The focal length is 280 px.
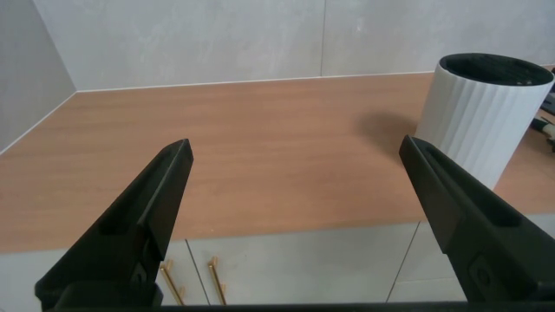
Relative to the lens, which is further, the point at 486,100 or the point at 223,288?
the point at 223,288

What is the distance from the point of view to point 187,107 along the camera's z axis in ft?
2.447

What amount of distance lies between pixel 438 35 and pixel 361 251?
71.1 cm

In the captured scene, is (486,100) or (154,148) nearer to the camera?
(486,100)

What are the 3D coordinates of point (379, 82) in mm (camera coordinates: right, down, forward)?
(303, -222, 835)

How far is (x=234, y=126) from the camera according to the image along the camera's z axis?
0.660m

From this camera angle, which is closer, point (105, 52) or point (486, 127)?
point (486, 127)

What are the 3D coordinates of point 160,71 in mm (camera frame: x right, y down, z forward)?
(-341, -255, 835)

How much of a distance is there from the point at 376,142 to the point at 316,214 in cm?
24.0

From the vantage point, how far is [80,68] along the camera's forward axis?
813 mm

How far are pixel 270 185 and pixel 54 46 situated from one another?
0.747 meters

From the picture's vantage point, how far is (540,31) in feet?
2.791

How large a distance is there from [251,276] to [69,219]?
309 mm

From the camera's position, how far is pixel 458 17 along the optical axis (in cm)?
80.2

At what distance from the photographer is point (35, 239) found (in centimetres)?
42.2

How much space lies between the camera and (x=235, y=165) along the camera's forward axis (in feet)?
1.795

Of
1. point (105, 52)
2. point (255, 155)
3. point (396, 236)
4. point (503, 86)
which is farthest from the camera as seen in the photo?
point (105, 52)

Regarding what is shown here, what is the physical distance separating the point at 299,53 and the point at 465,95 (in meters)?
0.548

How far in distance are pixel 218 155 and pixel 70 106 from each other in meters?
0.524

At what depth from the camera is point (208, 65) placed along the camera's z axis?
32.80 inches

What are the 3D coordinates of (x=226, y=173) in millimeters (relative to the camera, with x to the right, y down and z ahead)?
(-92, 29, 527)

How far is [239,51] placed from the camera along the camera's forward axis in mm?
815

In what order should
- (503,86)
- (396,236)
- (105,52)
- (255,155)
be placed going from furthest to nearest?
(105,52) → (255,155) → (396,236) → (503,86)
